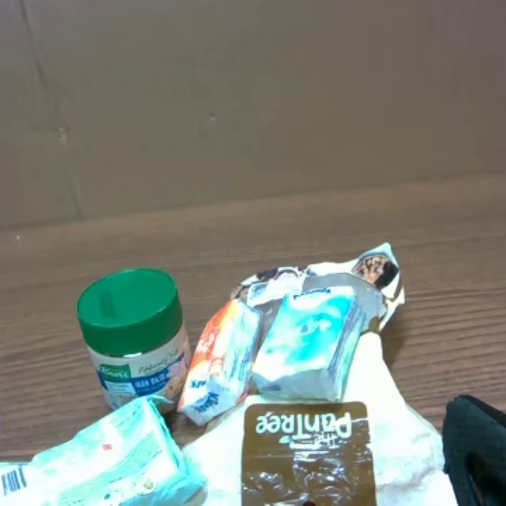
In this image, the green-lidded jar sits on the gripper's left.
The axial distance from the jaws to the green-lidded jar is 17.4 cm.
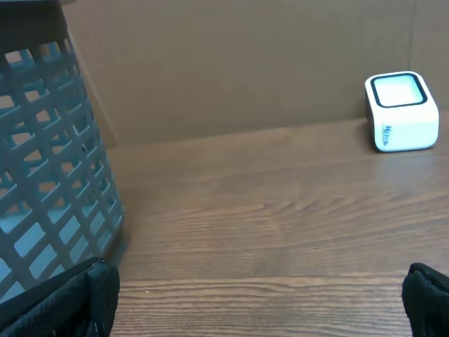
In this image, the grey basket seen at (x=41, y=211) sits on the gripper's left.
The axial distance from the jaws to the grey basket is 12.3 cm.
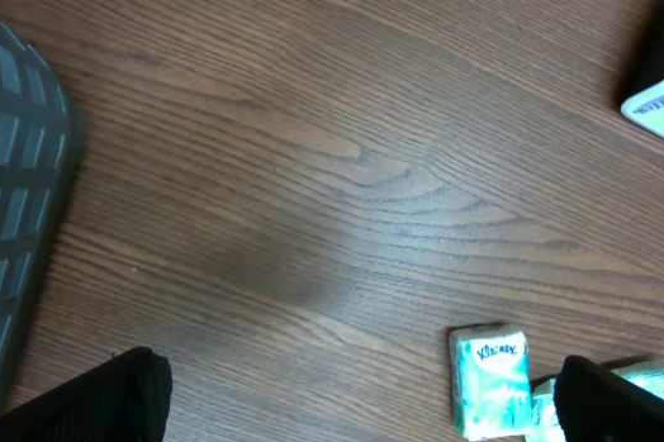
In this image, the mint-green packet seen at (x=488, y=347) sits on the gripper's right.
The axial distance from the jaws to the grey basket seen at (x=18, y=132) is 11.4 cm.
